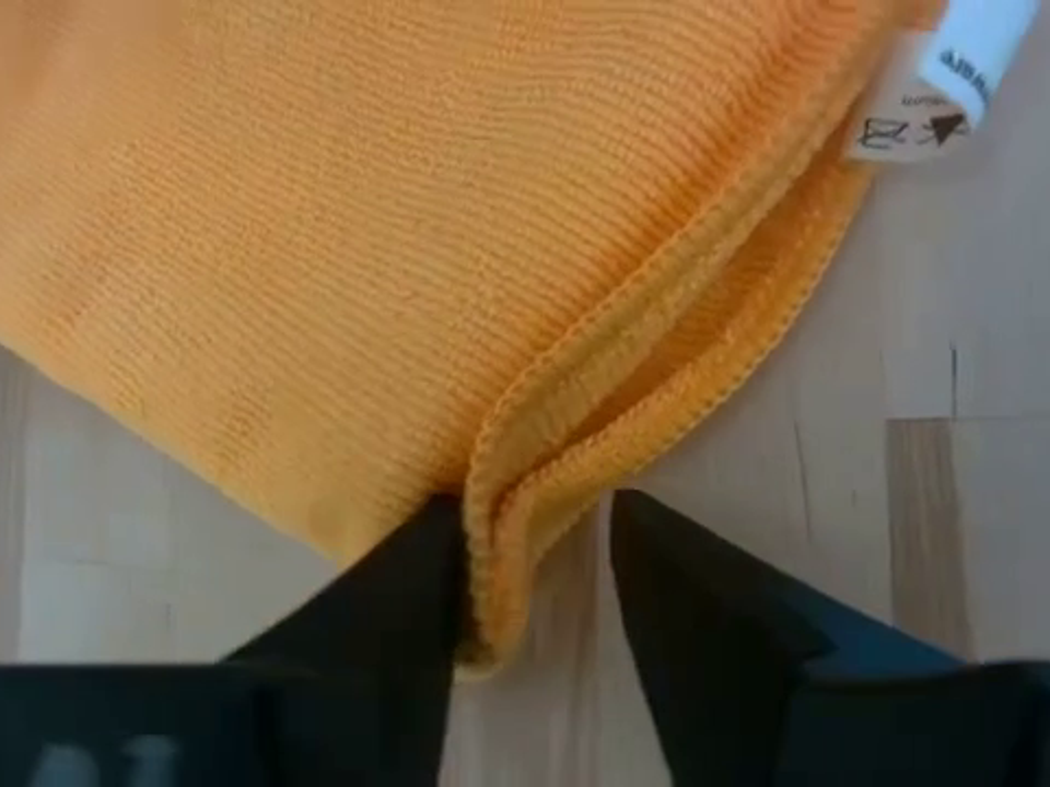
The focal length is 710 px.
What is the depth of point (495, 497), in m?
0.104
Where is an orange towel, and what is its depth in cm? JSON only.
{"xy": [403, 241], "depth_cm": 11.5}
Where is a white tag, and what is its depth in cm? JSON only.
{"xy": [919, 116], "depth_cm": 9.5}
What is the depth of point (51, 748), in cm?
3.6
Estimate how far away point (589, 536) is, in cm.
11.6
